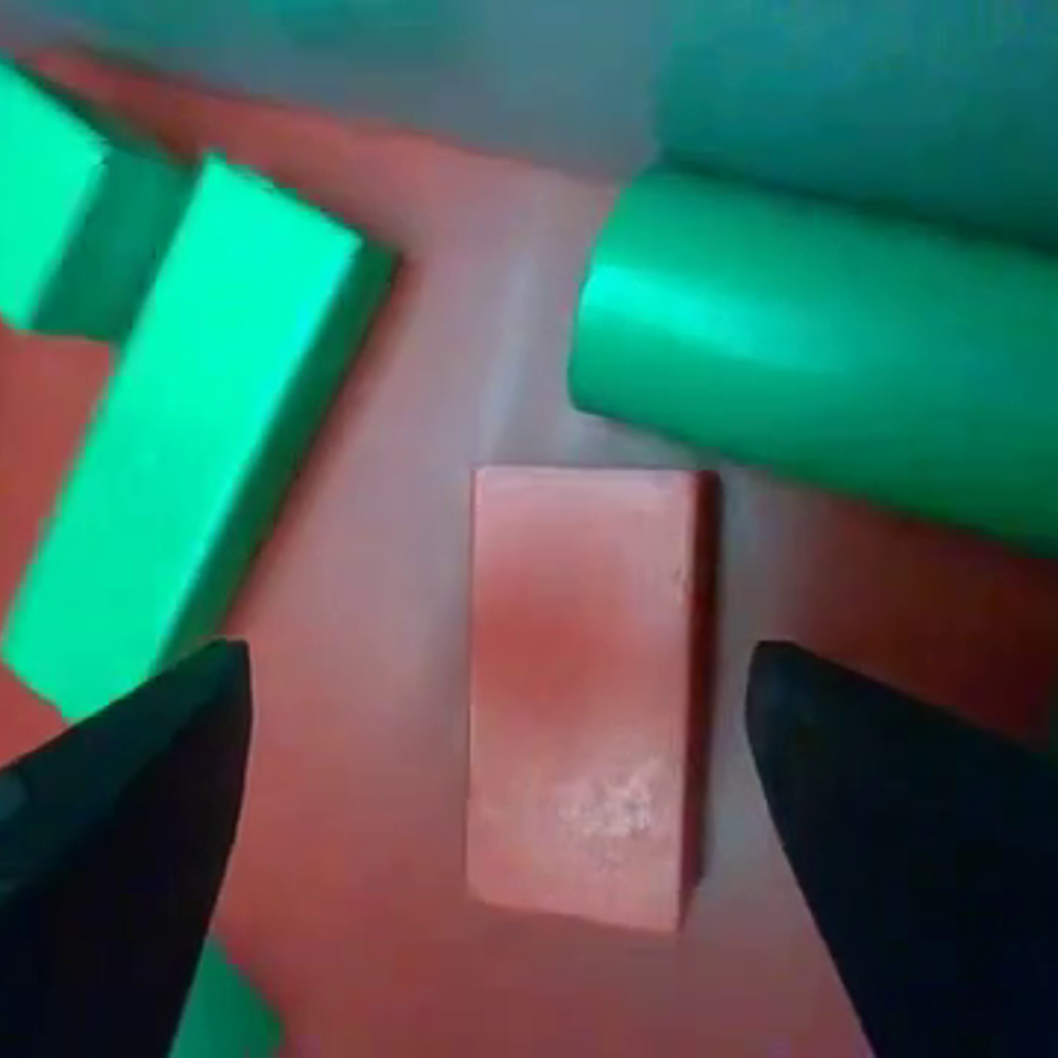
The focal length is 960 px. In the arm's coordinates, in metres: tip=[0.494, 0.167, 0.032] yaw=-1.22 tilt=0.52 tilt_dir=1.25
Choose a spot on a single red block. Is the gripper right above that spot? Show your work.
Single red block: at (592, 697)
Spot straight below the gripper: (563, 667)
Gap right in the image ~ 0.003 m
Gap up in the image ~ -0.003 m
Image right, in the arm's axes = (cos(yaw), sin(yaw)) = (cos(-1.22), sin(-1.22)) = (0.344, -0.939)
Image up, in the arm's axes = (-sin(yaw), cos(yaw)) = (0.939, 0.344)
Move = gap right * image right + gap up * image up = 0.003 * (0.344, -0.939) + (-0.003) * (0.939, 0.344) = (-0.002, -0.004) m
New position = tip + move = (0.494, 0.167) + (-0.002, -0.004) = (0.492, 0.163) m
Distance to move = sqrt((-0.002)**2 + (-0.004)**2) = 0.004 m
Lined up (within 0.02 m)? 0.004 < 0.02, so yes
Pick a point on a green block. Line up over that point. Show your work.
Green block: at (195, 433)
Spot straight below the gripper: (563, 667)
Gap right in the image ~ -0.058 m
Gap up in the image ~ 0.032 m
Image right, in the arm's axes = (cos(yaw), sin(yaw)) = (cos(-1.22), sin(-1.22)) = (0.344, -0.939)
Image up, in the arm's axes = (-sin(yaw), cos(yaw)) = (0.939, 0.344)
Move = gap right * image right + gap up * image up = -0.058 * (0.344, -0.939) + 0.032 * (0.939, 0.344) = (0.010, 0.065) m
New position = tip + move = (0.494, 0.167) + (0.010, 0.065) = (0.504, 0.232) m
Distance to move = sqrt(0.010**2 + 0.065**2) = 0.066 m
Lined up already (within 0.02 m)? 0.066 >= 0.02, so no
